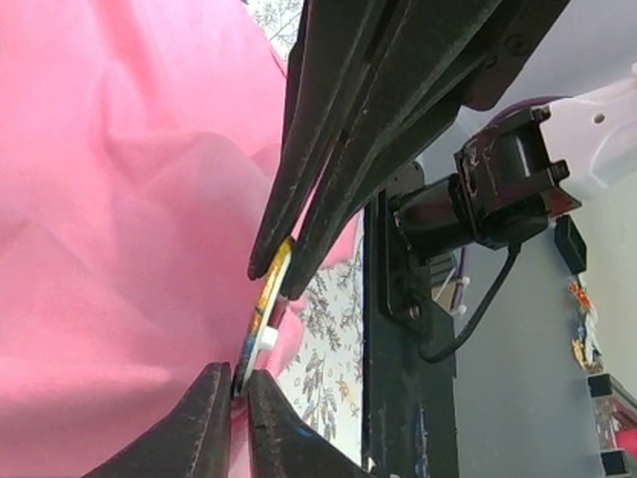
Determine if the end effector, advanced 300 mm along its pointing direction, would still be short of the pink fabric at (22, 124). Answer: Nope
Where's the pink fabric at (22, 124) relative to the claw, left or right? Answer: Left
